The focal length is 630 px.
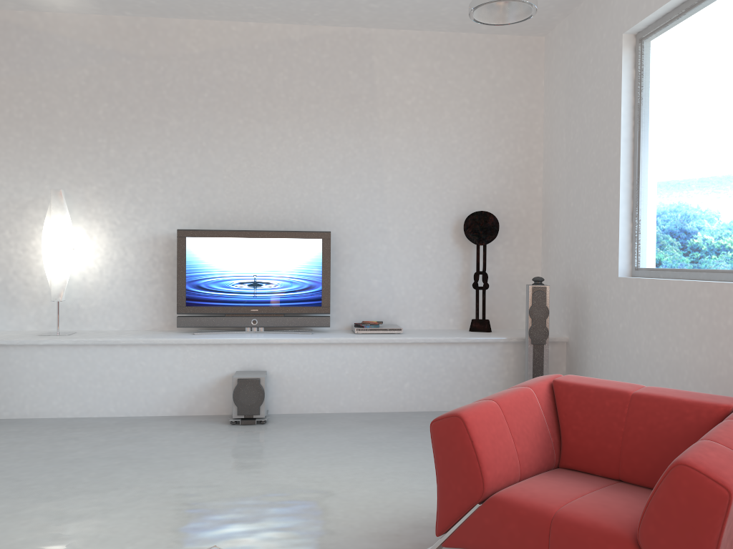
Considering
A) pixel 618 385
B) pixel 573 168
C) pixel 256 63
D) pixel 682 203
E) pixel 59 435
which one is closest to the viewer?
pixel 618 385

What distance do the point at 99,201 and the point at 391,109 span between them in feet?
9.25

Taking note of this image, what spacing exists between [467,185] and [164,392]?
3339mm

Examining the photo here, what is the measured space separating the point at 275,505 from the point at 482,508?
131 centimetres

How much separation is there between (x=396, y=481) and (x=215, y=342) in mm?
2175

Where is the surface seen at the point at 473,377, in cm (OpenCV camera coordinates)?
(94, 90, 555)

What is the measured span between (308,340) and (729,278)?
3.12 meters

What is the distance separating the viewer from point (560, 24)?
5795 millimetres

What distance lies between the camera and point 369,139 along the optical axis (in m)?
6.01

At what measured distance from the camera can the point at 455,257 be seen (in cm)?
612

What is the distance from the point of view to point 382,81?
6.01m

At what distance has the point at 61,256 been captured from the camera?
5373 millimetres

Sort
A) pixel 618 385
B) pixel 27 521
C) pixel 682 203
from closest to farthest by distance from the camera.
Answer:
pixel 618 385, pixel 27 521, pixel 682 203

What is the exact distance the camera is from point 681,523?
78.4 inches

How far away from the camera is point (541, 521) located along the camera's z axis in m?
2.32

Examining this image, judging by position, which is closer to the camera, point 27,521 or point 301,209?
point 27,521

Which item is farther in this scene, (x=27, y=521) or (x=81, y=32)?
(x=81, y=32)

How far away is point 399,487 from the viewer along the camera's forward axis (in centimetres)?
366

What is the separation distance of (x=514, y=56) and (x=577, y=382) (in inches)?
161

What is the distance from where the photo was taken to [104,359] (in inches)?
205

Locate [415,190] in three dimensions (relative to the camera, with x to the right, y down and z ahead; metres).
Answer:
(0.47, -0.80, 6.07)

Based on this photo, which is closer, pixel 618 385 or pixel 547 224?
pixel 618 385

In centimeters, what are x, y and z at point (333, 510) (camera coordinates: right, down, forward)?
(-17, 123, 330)
